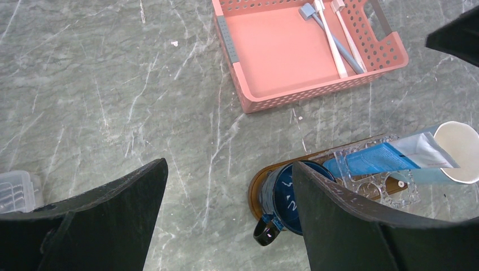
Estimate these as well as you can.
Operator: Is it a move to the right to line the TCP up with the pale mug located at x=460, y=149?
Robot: yep
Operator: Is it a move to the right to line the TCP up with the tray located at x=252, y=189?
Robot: yep
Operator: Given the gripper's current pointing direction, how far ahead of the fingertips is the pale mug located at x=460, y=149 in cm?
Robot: 12.0 cm
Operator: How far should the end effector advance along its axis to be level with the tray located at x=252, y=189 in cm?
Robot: 9.0 cm
